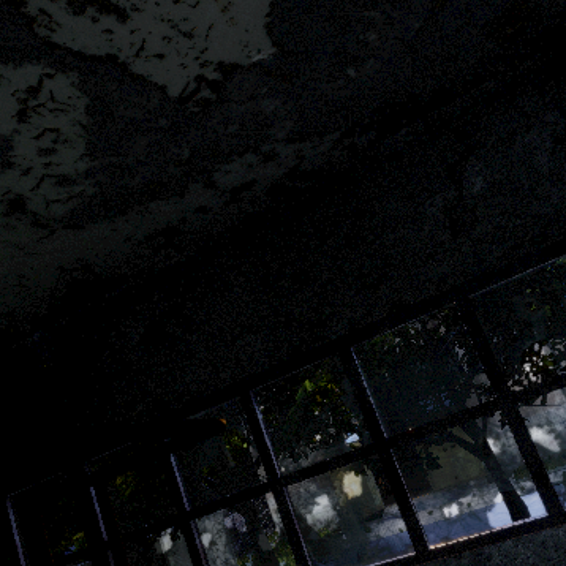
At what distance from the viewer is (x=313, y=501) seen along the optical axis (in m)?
27.2

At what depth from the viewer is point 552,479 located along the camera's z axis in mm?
19693

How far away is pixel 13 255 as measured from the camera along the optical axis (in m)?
5.35

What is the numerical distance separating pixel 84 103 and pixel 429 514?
22538 mm

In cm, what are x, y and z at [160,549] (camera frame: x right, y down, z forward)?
(-514, 1120, 1970)

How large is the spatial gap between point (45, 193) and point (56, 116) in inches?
36.1

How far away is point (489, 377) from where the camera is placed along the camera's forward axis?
489 centimetres

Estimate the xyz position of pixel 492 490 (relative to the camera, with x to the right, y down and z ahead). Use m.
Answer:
(9.76, 9.70, 21.96)

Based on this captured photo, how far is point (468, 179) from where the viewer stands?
212 inches

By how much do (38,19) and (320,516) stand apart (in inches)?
1105

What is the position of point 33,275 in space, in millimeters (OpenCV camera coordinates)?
(-2776, -25, 5818)

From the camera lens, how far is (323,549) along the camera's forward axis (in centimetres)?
2024

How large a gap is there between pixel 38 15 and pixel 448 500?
997 inches

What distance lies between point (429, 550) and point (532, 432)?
2283cm

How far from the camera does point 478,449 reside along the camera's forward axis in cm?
1007

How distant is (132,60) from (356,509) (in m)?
25.3

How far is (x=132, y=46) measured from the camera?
3.75 meters

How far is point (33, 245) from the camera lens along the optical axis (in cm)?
533
